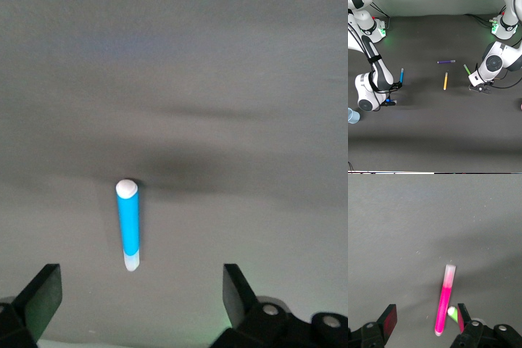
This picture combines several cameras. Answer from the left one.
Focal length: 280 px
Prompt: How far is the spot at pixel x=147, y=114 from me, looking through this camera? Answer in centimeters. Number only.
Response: 15.4

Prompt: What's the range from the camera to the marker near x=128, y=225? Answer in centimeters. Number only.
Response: 21.6

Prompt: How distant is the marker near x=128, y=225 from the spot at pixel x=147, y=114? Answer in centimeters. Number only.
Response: 9.9

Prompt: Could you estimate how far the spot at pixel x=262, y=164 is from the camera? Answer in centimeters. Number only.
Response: 17.7

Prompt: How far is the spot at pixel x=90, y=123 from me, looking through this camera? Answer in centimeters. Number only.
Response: 16.0

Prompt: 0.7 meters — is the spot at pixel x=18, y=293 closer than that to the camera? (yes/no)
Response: yes

